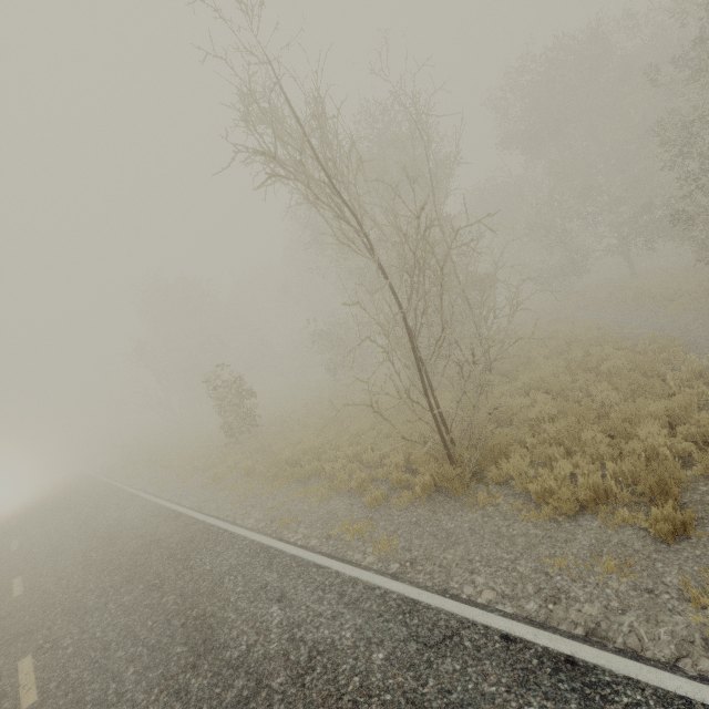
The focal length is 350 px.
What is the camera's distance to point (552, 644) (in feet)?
11.3

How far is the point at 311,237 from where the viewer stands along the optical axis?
871 inches

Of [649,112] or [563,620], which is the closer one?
[563,620]

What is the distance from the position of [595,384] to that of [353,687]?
354 inches

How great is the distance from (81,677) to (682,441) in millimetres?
9925

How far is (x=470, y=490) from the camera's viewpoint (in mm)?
6418

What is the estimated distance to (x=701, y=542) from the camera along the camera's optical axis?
13.5 ft

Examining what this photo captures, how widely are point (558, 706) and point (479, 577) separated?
1.75m

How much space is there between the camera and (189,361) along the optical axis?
110 ft

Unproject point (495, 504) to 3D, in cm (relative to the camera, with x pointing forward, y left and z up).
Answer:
(605, -241, -256)

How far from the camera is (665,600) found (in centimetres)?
362

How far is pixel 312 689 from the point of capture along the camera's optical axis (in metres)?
3.71

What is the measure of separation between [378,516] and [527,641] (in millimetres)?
3613

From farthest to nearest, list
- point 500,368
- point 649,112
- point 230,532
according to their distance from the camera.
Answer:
point 649,112
point 500,368
point 230,532

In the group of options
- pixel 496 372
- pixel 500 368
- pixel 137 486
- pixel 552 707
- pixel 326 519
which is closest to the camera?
pixel 552 707

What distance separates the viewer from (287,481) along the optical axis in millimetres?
10078

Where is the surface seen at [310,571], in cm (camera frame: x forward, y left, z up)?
(570, 70, -348)

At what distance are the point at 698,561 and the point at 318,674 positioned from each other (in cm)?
436

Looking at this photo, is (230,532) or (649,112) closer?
(230,532)

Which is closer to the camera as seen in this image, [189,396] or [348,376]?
[348,376]

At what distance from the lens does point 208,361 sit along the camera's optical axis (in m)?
33.2

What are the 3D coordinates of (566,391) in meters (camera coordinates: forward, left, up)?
(9.23, -5.53, -0.97)
